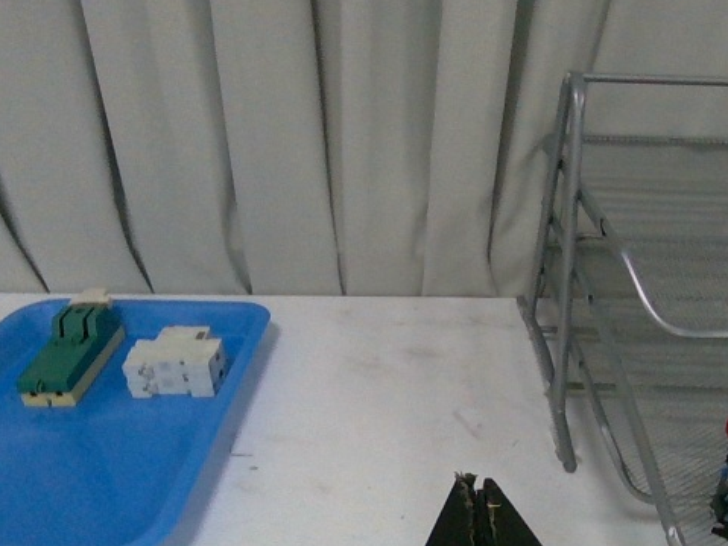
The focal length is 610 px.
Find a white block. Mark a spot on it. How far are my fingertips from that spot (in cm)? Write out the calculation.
Where the fingertips would meet: at (464, 477), depth ≈ 10.2 cm
White block: at (177, 364), depth ≈ 52.1 cm
Forward = object depth − fingertip depth = 52.1 − 10.2 = 41.9 cm
Right of the fingertips ≈ -21.0 cm
Down from the fingertips ≈ -0.9 cm
Distance = √(forward² + right² + down²) = √(41.9² + (-21.0)² + (-0.9)²) = 46.9 cm
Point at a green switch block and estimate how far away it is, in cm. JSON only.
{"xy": [70, 352], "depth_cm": 54.6}
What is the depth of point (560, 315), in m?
0.48
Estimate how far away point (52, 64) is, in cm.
54.9
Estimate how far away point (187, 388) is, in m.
0.53
